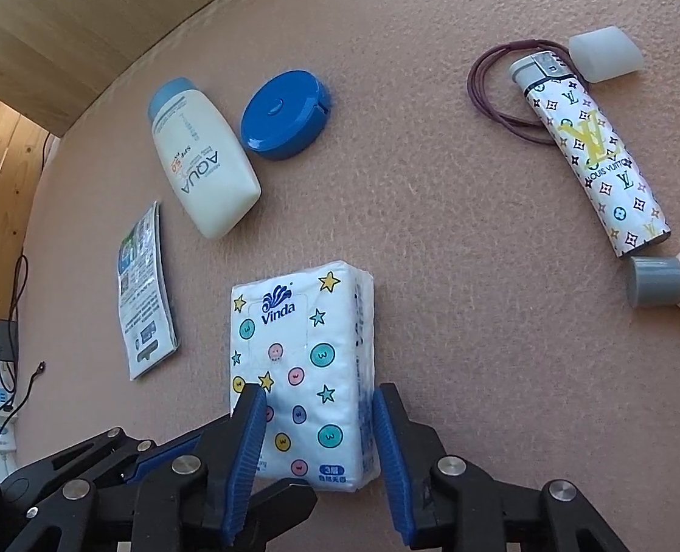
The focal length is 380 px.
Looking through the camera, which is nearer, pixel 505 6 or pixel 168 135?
pixel 505 6

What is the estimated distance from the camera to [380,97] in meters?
0.16

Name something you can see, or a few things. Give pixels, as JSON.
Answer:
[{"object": "purple hair tie", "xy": [478, 92]}, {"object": "small white cap", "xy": [604, 53]}]

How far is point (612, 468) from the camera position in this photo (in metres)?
0.08

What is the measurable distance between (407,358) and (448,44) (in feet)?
0.46

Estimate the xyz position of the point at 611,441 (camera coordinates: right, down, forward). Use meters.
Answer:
(0.087, 0.050, 0.086)

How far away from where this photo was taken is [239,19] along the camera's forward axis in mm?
244

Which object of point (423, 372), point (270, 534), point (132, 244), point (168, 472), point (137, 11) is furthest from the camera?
point (137, 11)

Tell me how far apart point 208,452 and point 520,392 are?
9.4 centimetres

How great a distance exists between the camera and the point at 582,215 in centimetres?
10.6

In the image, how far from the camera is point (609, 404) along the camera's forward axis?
0.09 meters

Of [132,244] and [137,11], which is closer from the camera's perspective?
[132,244]

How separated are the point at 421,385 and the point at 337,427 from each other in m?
0.04

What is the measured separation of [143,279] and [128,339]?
0.04 meters

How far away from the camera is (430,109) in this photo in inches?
5.62

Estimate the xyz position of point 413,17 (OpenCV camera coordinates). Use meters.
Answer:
(0.040, -0.133, 0.157)

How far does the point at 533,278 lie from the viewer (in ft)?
0.37

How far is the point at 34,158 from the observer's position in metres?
0.50
